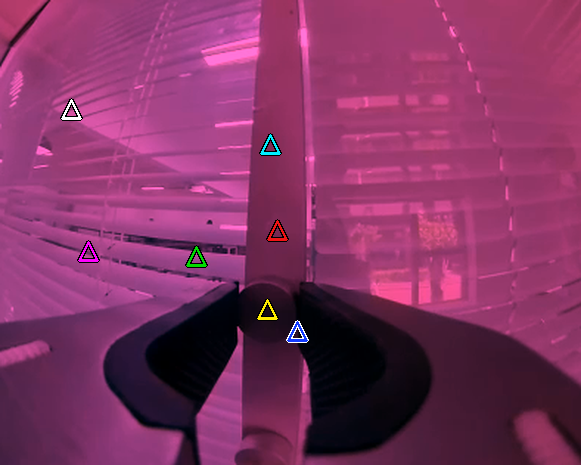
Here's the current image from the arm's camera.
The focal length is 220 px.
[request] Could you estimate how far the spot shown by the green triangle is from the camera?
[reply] About 6.4 inches from the camera.
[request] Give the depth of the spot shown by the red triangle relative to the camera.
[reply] About 4.6 inches from the camera.
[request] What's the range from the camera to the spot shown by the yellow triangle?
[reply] About 4.6 inches from the camera.
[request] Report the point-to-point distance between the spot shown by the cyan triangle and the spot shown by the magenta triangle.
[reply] That's roughly 8.4 inches.
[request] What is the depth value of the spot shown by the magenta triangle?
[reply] The spot shown by the magenta triangle sits about 7.1 inches away.
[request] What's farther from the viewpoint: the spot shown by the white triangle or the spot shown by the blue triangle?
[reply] The spot shown by the white triangle is more distant.
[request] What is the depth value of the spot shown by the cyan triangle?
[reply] Close to 4.4 inches.
